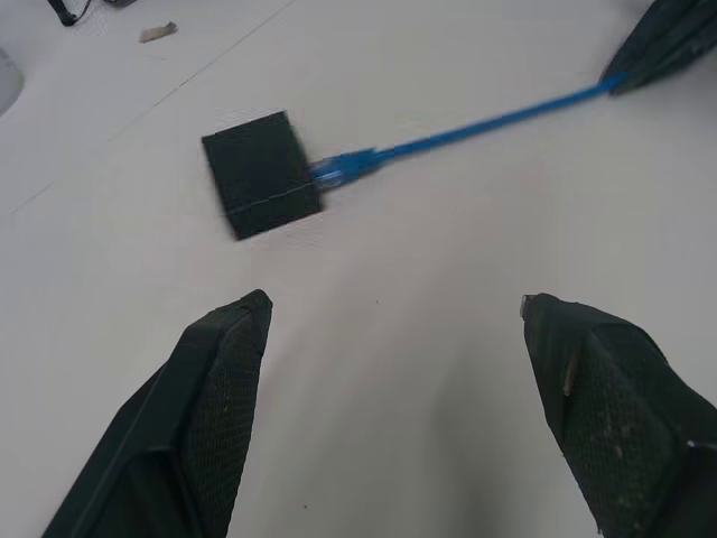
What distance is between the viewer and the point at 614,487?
0.07 meters

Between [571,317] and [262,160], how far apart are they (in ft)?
0.55

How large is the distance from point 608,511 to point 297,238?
6.44 inches

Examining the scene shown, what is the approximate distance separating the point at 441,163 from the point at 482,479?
14.6 cm

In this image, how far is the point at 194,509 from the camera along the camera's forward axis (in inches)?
2.42

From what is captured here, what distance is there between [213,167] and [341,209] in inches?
2.52

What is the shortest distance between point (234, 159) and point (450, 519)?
175mm

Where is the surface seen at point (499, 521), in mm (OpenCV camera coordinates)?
(40, 72, 125)

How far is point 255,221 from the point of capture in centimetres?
20.4

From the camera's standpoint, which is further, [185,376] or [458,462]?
[458,462]

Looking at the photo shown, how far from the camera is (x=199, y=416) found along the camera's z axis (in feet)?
0.21

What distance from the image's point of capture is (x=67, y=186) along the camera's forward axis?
249 millimetres

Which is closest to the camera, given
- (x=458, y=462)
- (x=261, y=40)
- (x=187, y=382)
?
(x=187, y=382)

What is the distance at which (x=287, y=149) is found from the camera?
21.2 centimetres

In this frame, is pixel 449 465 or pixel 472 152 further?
pixel 472 152

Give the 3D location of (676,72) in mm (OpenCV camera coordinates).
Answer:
(170, -107, 235)

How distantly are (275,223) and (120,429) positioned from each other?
15.4 cm

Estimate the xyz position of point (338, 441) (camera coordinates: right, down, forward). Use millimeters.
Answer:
(-7, 56, 145)

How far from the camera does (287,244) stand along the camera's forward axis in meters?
0.20

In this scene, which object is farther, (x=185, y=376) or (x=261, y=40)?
(x=261, y=40)

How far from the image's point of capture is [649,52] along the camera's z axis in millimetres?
216

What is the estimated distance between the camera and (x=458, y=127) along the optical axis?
0.760 ft

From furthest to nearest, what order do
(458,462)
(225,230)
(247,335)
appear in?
(225,230)
(458,462)
(247,335)
